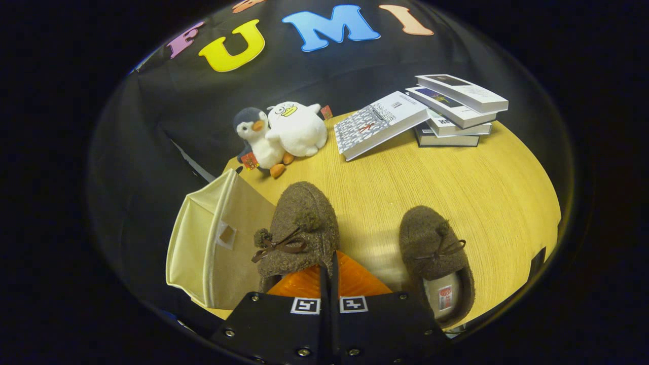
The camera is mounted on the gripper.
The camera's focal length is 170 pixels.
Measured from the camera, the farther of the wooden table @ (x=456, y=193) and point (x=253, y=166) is point (x=253, y=166).
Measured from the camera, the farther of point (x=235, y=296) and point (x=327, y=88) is point (x=327, y=88).
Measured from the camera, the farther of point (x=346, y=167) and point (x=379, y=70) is point (x=379, y=70).
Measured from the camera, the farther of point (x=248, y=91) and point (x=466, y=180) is point (x=248, y=91).
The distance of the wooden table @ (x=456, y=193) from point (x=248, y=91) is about 0.847 m.
